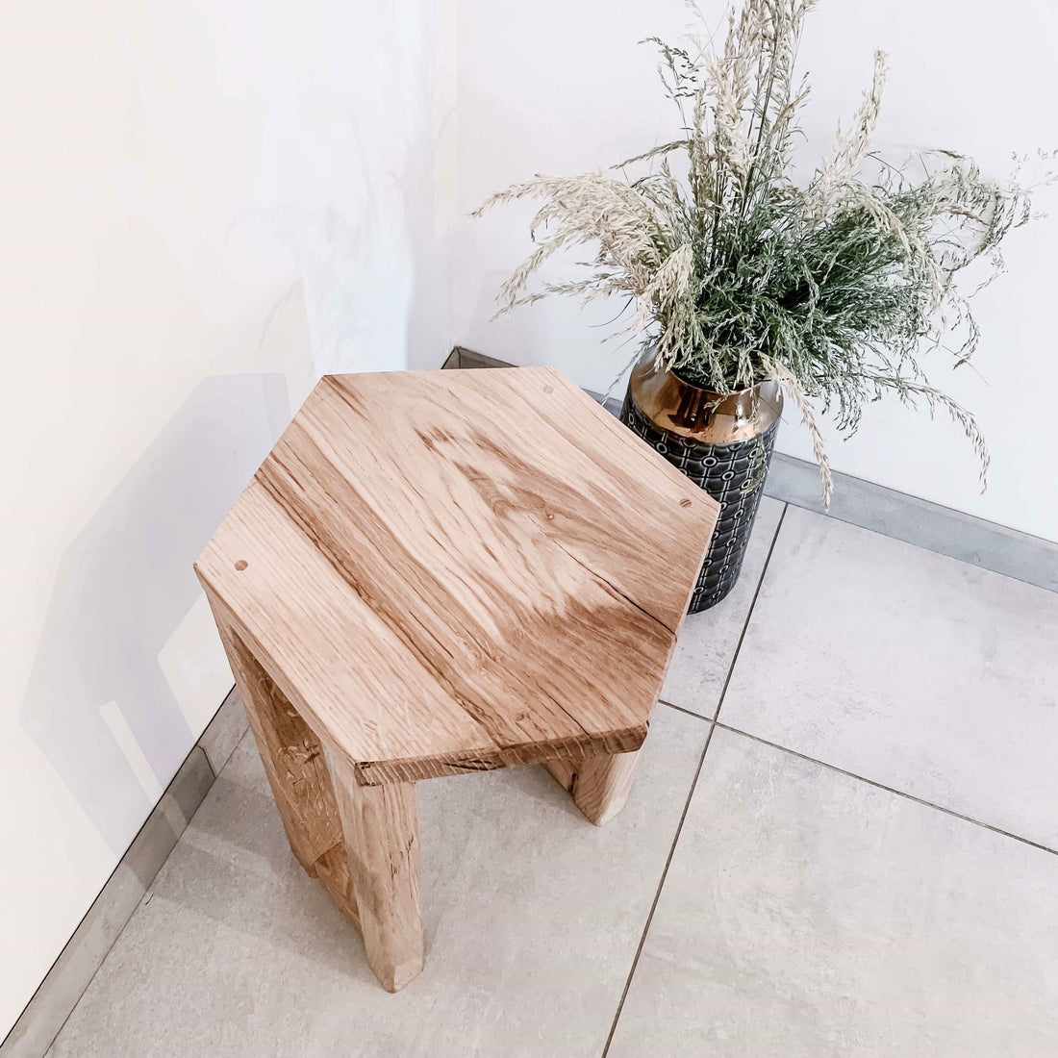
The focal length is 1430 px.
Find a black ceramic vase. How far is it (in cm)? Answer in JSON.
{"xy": [710, 455], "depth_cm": 144.8}
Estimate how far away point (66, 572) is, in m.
1.184
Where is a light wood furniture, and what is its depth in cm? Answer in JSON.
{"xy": [444, 613], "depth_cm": 113.8}
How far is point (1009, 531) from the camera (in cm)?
171.1
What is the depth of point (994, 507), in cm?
169.9
